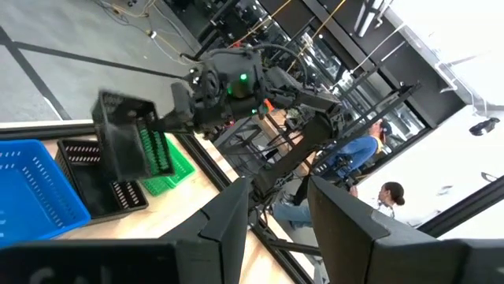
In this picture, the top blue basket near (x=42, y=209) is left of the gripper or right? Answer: left
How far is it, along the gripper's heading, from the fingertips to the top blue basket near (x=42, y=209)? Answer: 0.218 meters
